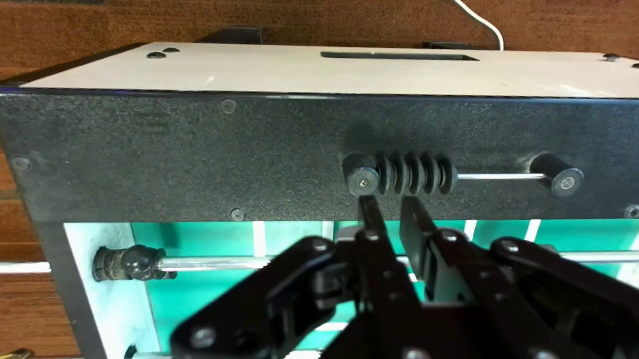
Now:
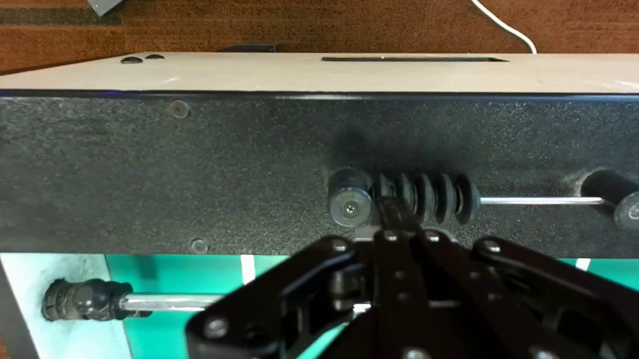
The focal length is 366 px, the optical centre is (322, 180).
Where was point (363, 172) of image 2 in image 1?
[370, 155]
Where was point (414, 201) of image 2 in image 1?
[409, 178]
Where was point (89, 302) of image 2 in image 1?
[135, 264]
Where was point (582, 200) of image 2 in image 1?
[530, 176]
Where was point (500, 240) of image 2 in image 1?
on the gripper
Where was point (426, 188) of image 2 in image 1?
[418, 168]
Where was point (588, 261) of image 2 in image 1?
[538, 223]
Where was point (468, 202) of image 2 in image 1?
[449, 178]
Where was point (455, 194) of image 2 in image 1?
[439, 172]
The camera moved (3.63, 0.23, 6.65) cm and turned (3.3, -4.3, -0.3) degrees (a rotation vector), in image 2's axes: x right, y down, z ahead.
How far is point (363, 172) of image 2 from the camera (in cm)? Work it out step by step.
Same point in image 1: (370, 155)
Lens distortion: small
With the camera's turn undone = (370, 155) rotated by (-3.3, 4.3, 0.3) degrees = (398, 176)
Disparity in x = 398 - 363 = 35 px
Pixels from centre = 398 - 322 = 76 px
Depth = (focal length * move right - pixels from centre * move ahead) / disparity = (366 * 3.63 - 76 * 6.65) / 35 = (1328.58 - 505.4) / 35 = 823.18 / 35 = 23.5 cm
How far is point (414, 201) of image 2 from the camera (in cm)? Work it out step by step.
Same point in image 1: (409, 178)
Lens distortion: small
With the camera's turn undone = (409, 178) rotated by (-3.3, 4.3, 0.3) degrees = (439, 200)
Disparity in x = 439 - 414 = 25 px
Pixels from centre = 439 - 322 = 117 px
Depth = (focal length * move right - pixels from centre * move ahead) / disparity = (366 * 3.63 - 117 * 6.65) / 25 = (1328.58 - 778.05) / 25 = 550.53 / 25 = 22.0 cm
